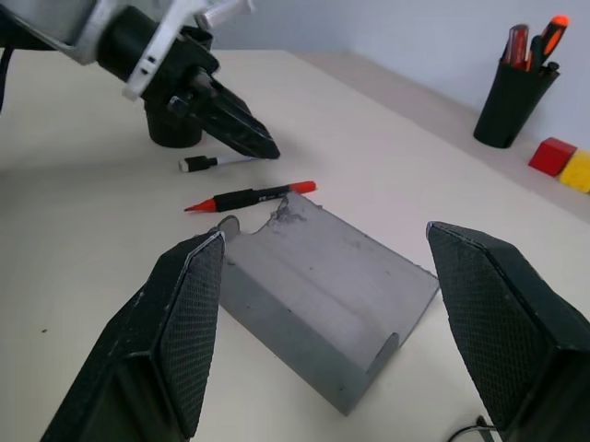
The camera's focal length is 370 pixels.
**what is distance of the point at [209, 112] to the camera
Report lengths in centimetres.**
Depth: 27.8 centimetres.

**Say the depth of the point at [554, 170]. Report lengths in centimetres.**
Roughly 52.0 centimetres from the viewpoint.

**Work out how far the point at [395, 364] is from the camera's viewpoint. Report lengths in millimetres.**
Looks like 243 millimetres.

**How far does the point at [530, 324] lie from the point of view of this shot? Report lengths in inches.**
Close to 2.4 inches.

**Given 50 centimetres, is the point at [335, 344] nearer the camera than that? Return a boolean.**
true

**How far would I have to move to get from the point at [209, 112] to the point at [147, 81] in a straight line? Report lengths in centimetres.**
They're about 5.0 centimetres apart.

